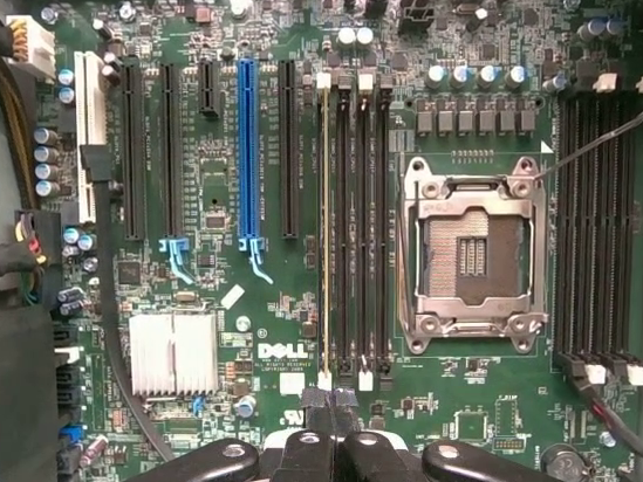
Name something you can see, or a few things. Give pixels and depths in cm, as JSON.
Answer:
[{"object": "CPU socket", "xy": [470, 252], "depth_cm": 24.6}, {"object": "ram", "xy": [325, 233], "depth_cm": 24.3}]

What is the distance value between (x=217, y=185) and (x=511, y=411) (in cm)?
20.1

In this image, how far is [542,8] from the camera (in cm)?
24.8

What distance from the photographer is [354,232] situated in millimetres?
245

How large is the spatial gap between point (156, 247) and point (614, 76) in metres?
0.244

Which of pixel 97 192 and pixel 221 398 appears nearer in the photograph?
pixel 97 192

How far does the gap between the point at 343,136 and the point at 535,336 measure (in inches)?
5.84

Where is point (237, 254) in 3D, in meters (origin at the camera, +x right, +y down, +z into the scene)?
(-0.045, 0.007, 0.247)

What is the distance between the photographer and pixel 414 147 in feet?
0.810

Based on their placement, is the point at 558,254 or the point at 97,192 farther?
the point at 558,254

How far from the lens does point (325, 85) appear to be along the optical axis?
22.7 centimetres

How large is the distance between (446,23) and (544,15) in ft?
0.165

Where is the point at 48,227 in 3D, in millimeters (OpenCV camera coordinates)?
(-141, -7, 232)

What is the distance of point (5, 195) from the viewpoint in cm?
22.8

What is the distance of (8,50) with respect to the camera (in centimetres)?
20.0

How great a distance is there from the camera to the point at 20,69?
232 mm

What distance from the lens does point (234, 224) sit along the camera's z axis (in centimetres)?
24.7
